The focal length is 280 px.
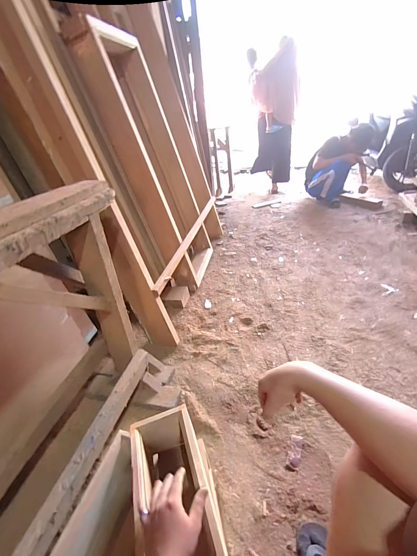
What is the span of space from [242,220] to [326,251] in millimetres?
895

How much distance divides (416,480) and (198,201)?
6.370ft

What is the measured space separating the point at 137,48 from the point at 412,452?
1.766m

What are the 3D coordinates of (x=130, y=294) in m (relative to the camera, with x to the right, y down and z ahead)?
(-0.320, 0.069, 1.142)

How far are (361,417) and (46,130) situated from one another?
3.379 ft

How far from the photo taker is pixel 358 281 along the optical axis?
5.249ft

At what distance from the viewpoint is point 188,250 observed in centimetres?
199.3

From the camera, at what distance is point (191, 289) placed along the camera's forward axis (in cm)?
163.4

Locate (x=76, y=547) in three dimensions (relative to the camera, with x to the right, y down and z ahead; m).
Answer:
(-0.313, 0.640, 0.658)

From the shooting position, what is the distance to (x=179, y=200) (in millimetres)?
1775

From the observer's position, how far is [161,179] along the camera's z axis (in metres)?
1.687

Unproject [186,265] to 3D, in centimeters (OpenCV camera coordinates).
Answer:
(-12.6, -7.1, 161.5)

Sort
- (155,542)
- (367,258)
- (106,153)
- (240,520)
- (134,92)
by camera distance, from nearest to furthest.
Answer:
(155,542) < (240,520) < (106,153) < (134,92) < (367,258)

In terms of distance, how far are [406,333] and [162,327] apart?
1.077 m

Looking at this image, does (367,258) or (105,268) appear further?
(367,258)

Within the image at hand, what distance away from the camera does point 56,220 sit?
1.934 feet

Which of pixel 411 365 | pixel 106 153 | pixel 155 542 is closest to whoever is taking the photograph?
pixel 155 542

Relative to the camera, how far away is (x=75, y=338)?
3.785 feet

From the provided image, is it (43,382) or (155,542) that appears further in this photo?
(43,382)

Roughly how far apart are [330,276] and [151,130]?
1352 millimetres

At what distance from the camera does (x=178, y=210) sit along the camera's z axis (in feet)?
5.790

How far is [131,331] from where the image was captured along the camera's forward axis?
0.934 metres

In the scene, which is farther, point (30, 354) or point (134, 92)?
point (134, 92)
